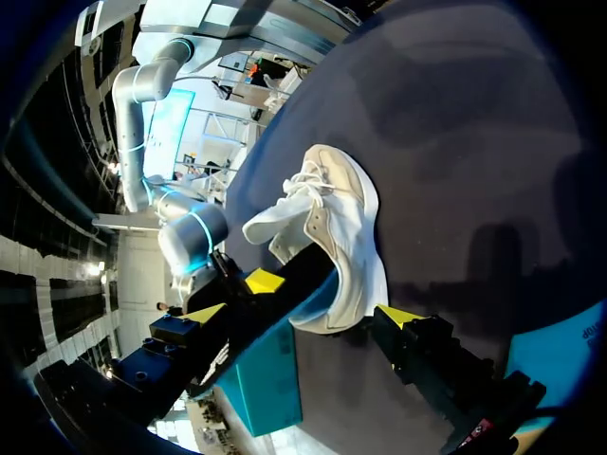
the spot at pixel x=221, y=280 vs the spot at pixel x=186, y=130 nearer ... spot at pixel x=221, y=280
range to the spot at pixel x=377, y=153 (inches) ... 11
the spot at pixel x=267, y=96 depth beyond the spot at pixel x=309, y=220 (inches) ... 88
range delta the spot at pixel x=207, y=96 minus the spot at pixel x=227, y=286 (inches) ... 92
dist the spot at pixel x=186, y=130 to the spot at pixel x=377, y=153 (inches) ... 151
